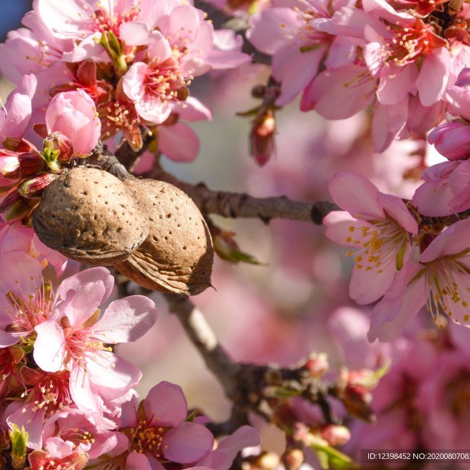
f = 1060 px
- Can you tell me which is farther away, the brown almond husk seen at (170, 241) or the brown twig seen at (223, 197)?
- the brown twig
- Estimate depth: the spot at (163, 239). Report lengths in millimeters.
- 237 millimeters
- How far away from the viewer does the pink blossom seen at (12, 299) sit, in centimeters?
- 25.1 centimeters
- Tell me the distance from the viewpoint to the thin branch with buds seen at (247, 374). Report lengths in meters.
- 0.315 meters
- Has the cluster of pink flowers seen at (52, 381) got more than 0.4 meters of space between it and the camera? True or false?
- false
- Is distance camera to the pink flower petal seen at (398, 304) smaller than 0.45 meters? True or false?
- true
